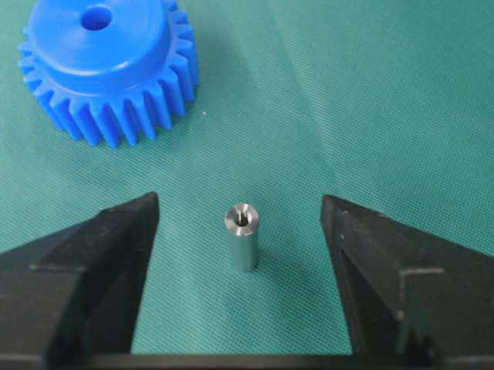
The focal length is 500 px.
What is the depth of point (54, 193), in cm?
22.8
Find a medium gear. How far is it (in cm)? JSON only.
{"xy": [108, 68], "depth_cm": 20.2}
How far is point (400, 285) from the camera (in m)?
0.102
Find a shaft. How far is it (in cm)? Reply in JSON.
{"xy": [242, 235], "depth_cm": 16.9}
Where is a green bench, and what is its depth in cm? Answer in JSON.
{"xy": [371, 100], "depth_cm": 24.6}
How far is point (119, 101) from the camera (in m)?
0.213
